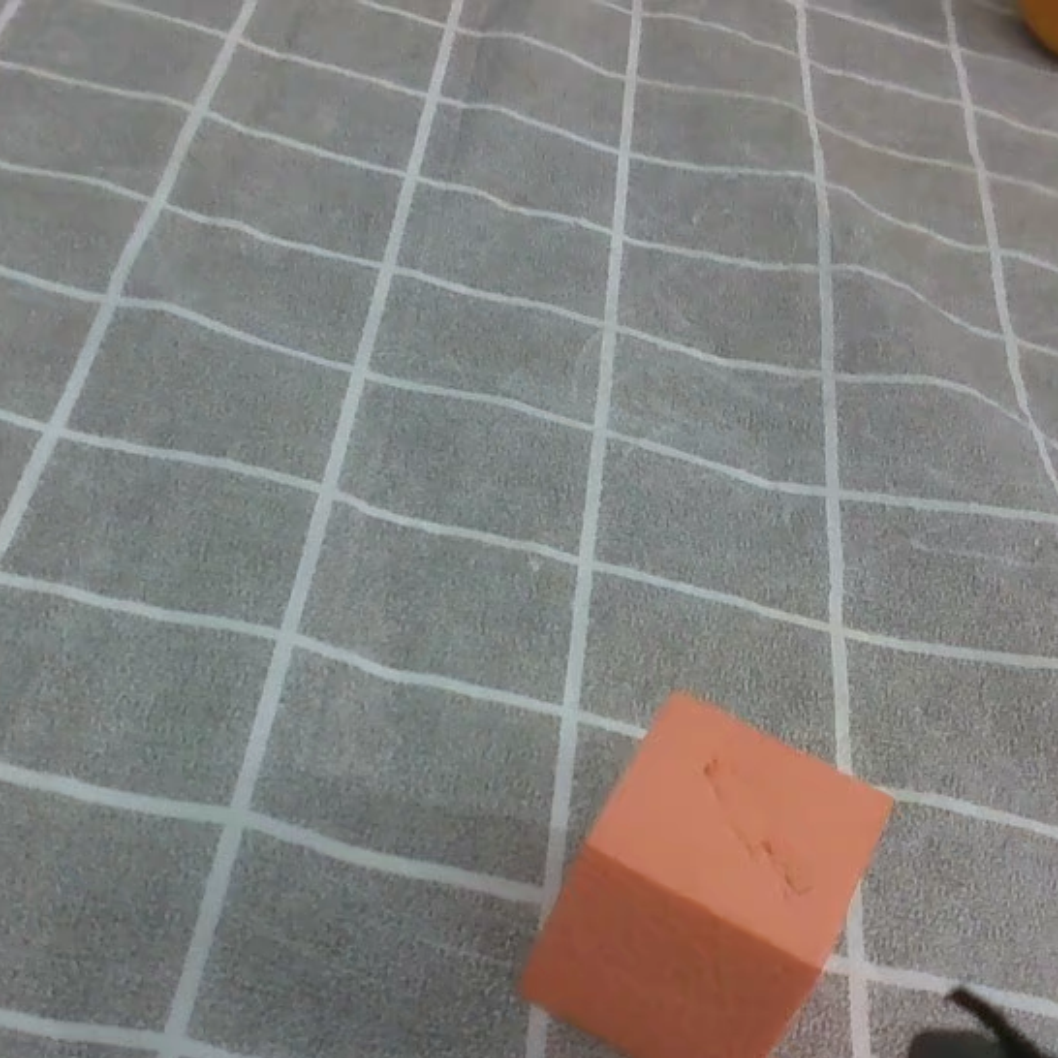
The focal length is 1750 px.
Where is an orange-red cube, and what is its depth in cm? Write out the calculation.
Pixel: (692, 927)
Edges: (626, 1054), (786, 747)
Apparent size = sqrt((786 - 626)**2 + (1054 - 747)**2) = 346 px
Real size ~ 4.8 cm
Distance = focal length * real size / apparent size = 1750 * 4.8 / 346 = 24.3 cm
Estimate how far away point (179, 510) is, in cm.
29.6
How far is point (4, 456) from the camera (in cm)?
29.4
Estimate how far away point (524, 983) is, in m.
0.242
